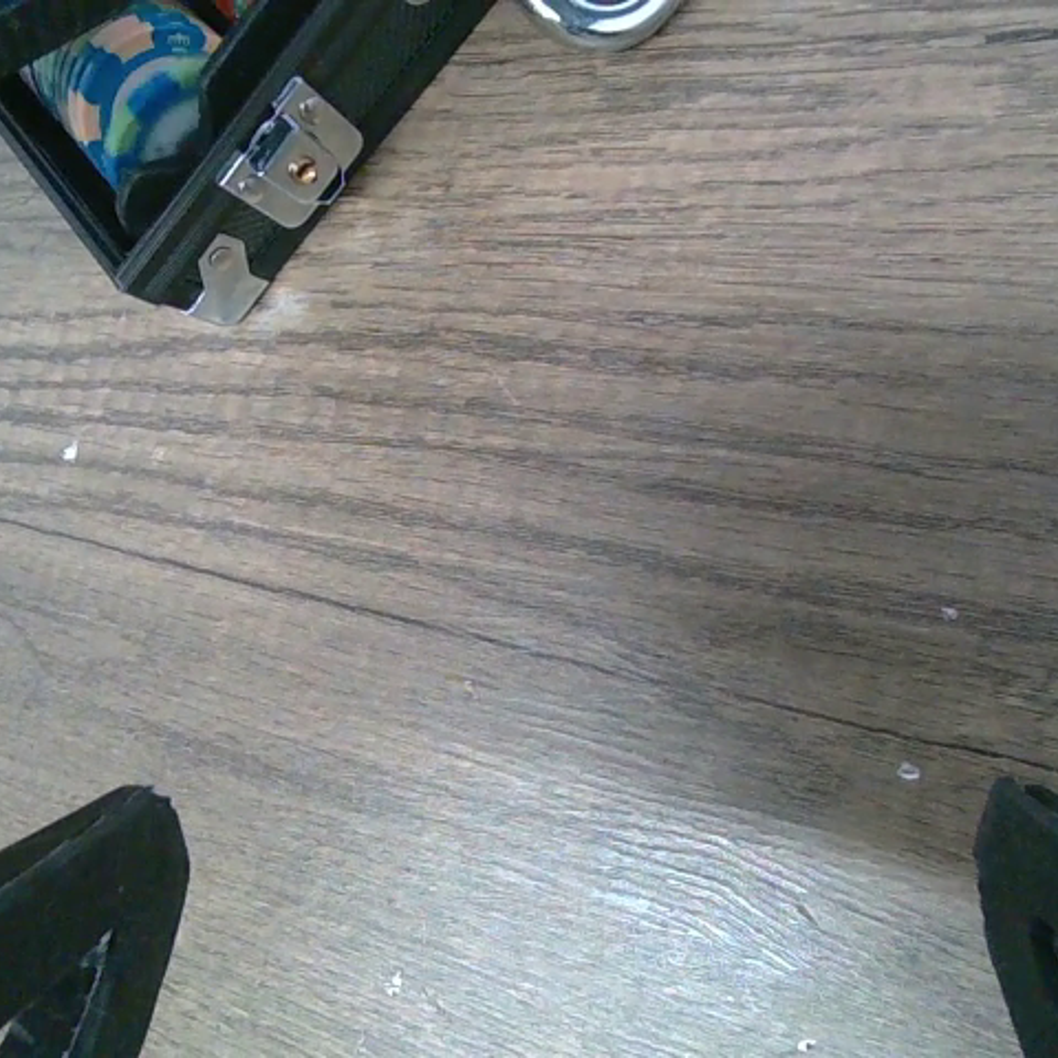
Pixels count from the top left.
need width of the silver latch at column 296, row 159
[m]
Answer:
0.022 m
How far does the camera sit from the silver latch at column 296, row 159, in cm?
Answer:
17.7 cm
